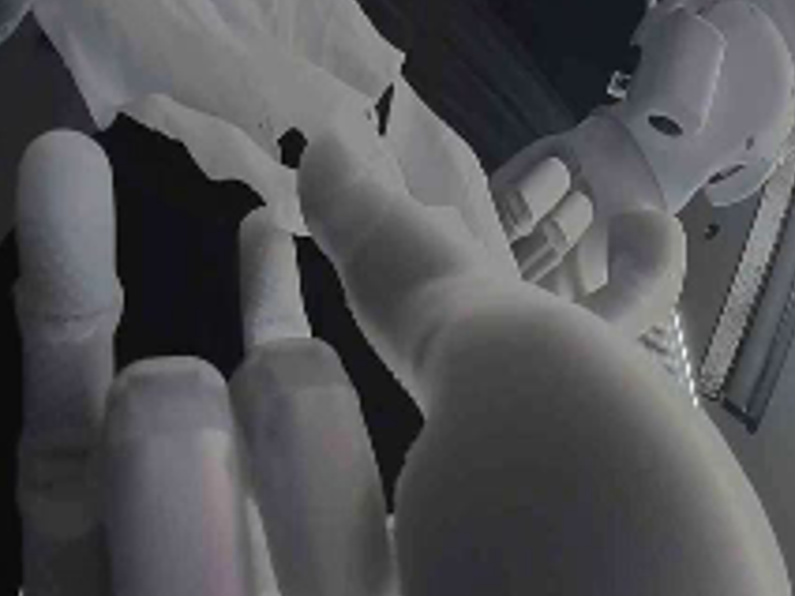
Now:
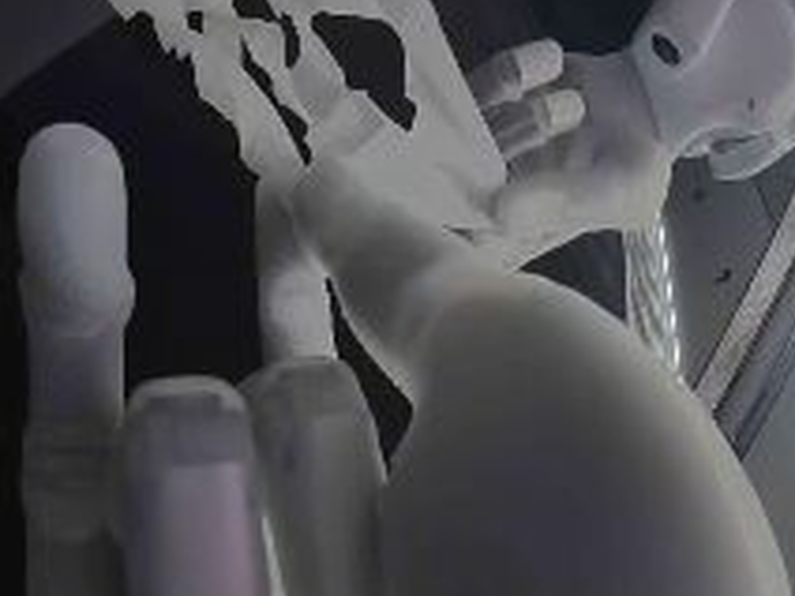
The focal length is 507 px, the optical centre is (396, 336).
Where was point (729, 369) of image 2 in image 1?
[733, 339]
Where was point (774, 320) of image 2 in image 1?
[772, 283]
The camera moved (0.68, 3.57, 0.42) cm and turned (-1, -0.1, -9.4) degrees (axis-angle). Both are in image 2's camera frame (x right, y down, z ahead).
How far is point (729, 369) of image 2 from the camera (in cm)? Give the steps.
In image 1: (733, 339)
Lens distortion: too large to triangulate
Depth ~ 65.9 cm
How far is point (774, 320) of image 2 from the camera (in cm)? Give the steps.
In image 1: (772, 283)
Lens distortion: too large to triangulate
Depth ~ 60.1 cm
